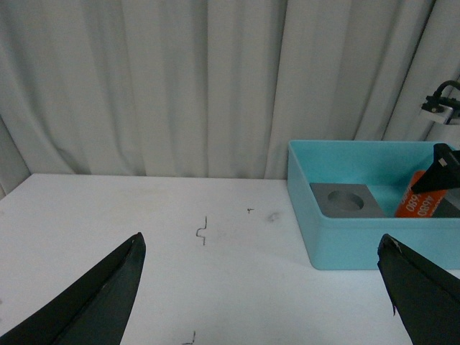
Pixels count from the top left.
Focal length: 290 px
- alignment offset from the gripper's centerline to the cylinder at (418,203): Right by 27.6 centimeters; down by 18.0 centimeters.
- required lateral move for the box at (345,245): Right.
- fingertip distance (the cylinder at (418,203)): 42.7 centimeters.
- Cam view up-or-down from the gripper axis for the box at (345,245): Down.
